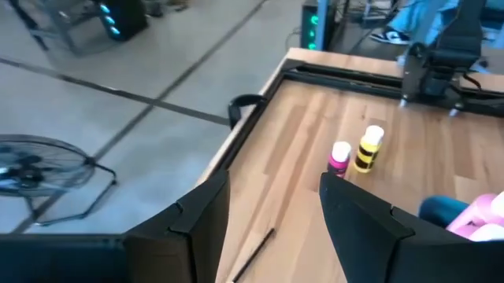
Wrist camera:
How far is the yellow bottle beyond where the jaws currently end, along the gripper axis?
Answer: 31.6 cm
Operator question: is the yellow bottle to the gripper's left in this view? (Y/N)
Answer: N
